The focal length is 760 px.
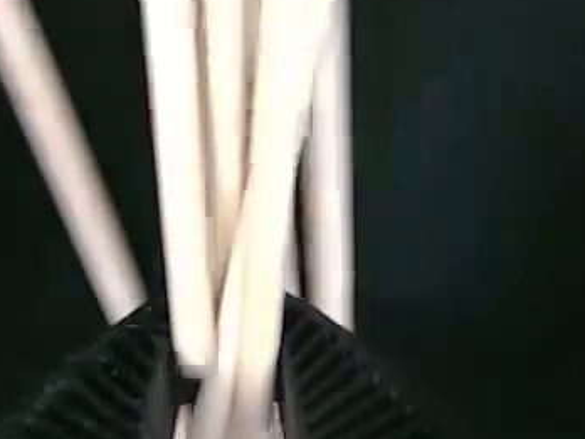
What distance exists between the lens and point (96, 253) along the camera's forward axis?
0.415 feet

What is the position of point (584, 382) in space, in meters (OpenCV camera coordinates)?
(0.053, 0.030, 0.138)

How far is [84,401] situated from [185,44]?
1.98 inches

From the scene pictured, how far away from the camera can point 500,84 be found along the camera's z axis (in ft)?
0.37

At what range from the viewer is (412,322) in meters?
0.13

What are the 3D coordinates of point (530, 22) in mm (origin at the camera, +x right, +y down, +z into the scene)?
(34, -28, 108)

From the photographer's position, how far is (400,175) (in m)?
0.12

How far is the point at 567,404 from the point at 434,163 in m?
0.06

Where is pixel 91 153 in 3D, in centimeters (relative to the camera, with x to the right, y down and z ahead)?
(-3.1, -1.0, 11.9)

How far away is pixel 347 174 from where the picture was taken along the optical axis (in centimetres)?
12.1

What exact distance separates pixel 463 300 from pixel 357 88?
0.04 m

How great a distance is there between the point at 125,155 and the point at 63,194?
0.48 inches

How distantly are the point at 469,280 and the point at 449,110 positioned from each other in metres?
0.03

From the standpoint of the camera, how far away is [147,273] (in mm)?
129

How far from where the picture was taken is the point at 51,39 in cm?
11.2

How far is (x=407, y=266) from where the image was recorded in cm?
12.7

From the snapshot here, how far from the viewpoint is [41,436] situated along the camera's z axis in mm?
95

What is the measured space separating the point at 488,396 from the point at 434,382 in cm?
1.0
